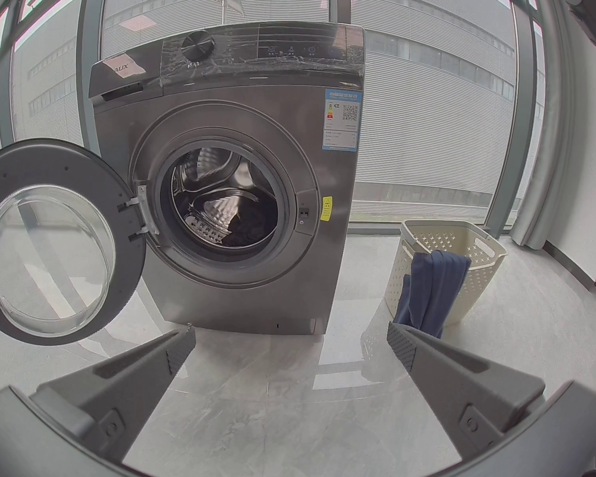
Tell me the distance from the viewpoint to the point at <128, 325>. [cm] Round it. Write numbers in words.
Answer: Sixty-two centimetres
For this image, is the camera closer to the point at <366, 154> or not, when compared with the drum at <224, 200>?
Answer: No
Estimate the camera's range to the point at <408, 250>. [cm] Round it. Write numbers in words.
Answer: Sixty-three centimetres
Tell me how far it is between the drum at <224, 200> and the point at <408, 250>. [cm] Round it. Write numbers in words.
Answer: Sixty-four centimetres
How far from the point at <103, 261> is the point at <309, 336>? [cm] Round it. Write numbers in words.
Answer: Sixty-three centimetres
